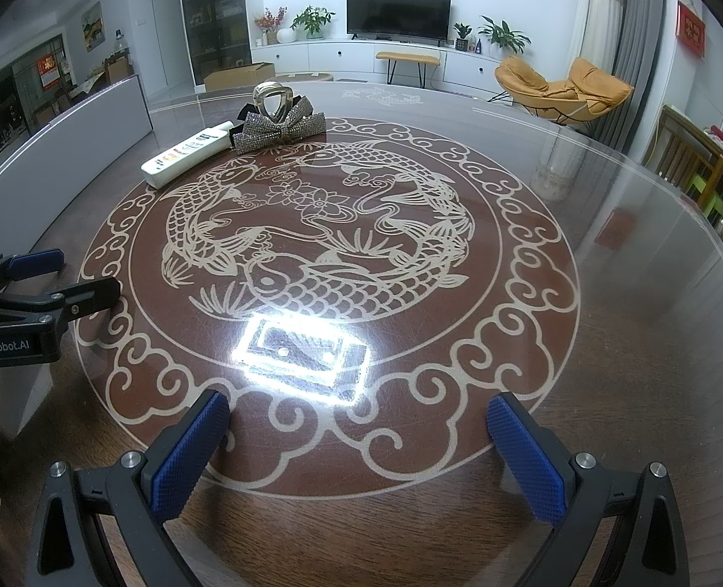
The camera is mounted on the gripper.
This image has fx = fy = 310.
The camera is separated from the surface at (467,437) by 4 inches.
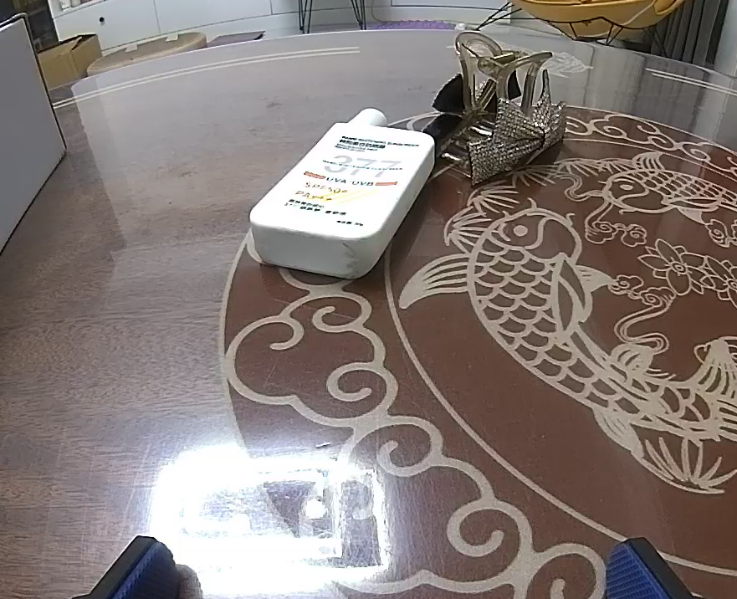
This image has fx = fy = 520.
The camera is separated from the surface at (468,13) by 92 inches.
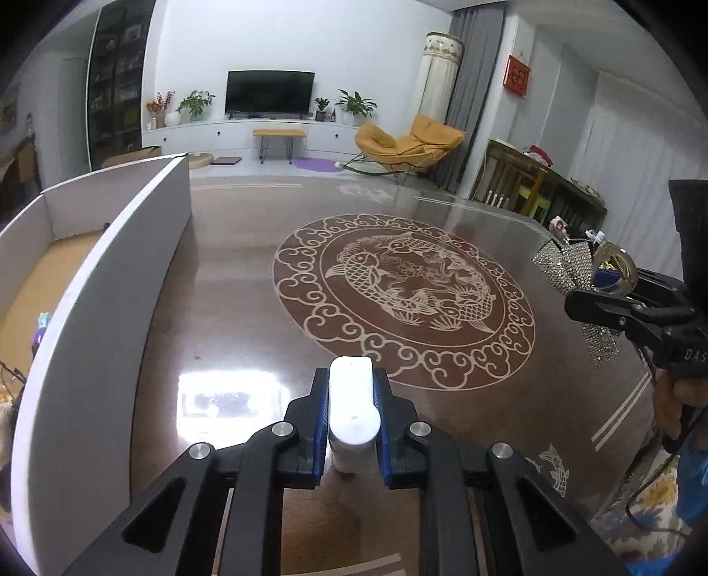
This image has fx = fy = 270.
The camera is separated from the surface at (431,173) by 99 inches.
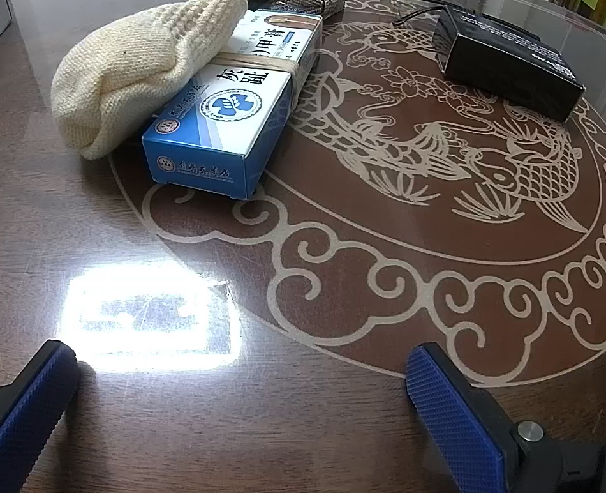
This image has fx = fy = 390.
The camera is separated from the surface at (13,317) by 4 inches.
